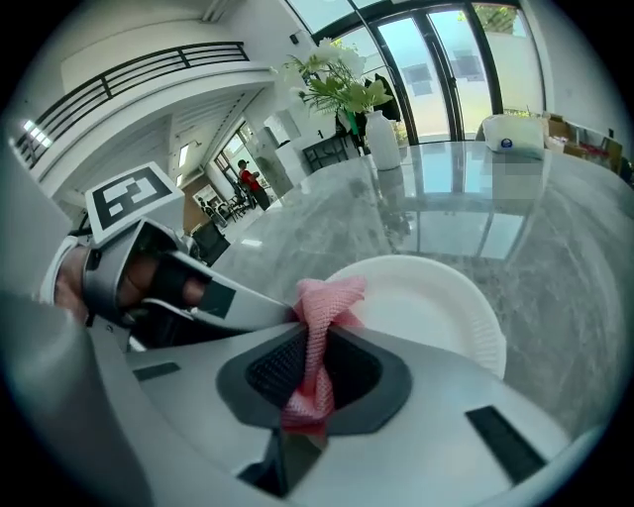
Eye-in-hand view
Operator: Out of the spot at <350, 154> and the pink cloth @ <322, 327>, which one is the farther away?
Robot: The spot at <350, 154>.
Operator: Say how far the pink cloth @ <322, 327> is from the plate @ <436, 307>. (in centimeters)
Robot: ~8.5 cm.
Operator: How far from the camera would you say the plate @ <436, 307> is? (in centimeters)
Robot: ~8.8 cm.
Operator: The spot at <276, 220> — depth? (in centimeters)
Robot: ~35.1 cm.
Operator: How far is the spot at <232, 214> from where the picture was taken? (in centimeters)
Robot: ~450.4 cm.
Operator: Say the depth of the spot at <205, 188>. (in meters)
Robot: ~4.244 m.
